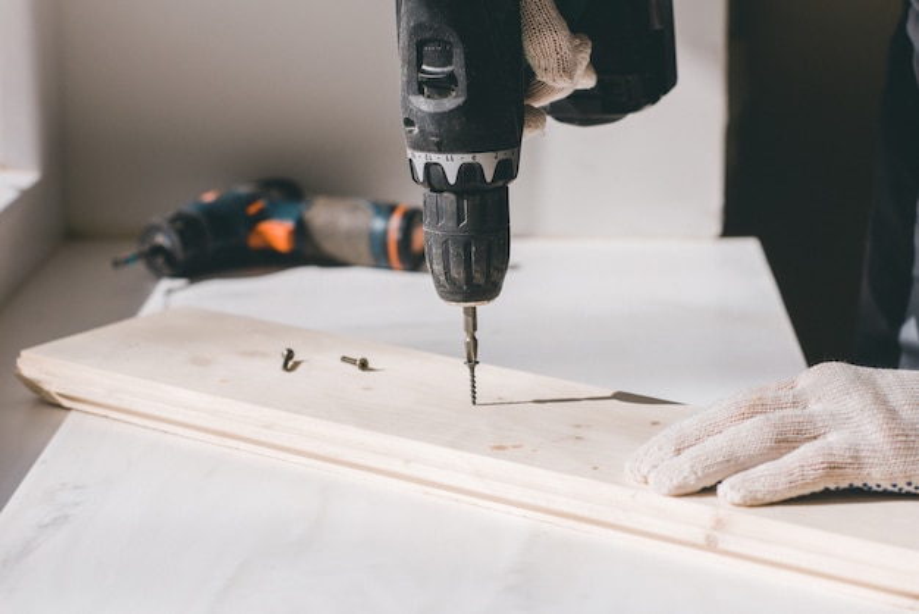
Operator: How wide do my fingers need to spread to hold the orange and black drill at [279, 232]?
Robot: 7 cm.
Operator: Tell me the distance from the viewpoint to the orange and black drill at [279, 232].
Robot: 144 cm.
